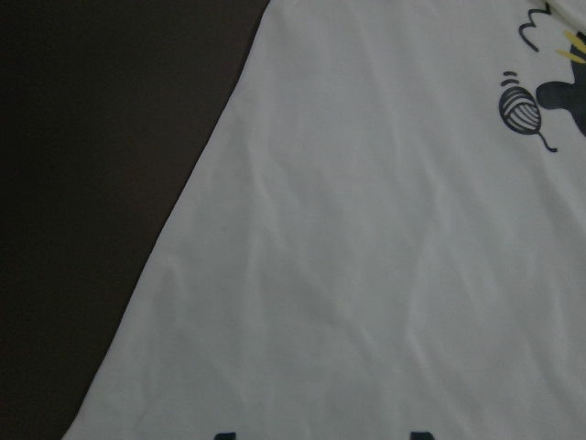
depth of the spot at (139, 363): 0.19 meters
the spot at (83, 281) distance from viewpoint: 0.19 meters
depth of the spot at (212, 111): 0.22 meters
